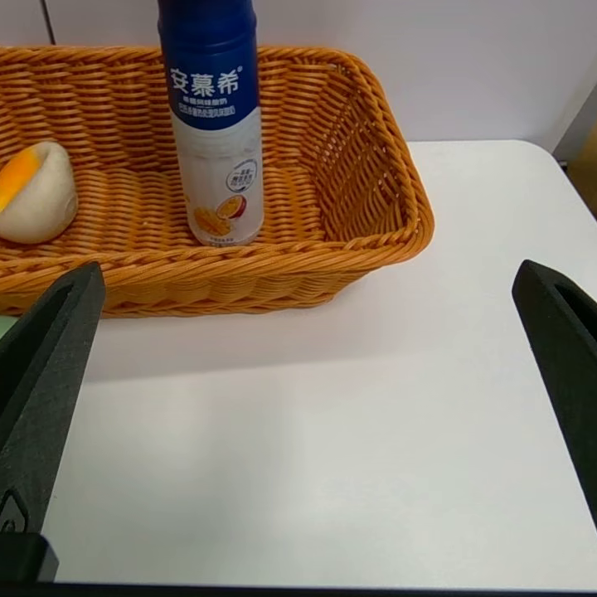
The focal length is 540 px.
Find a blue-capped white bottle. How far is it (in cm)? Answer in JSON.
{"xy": [206, 26], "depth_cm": 23.6}
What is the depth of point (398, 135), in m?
0.327
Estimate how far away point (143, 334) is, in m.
0.349
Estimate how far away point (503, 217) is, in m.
0.438
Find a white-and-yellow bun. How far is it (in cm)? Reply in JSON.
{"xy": [29, 206], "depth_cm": 33.3}
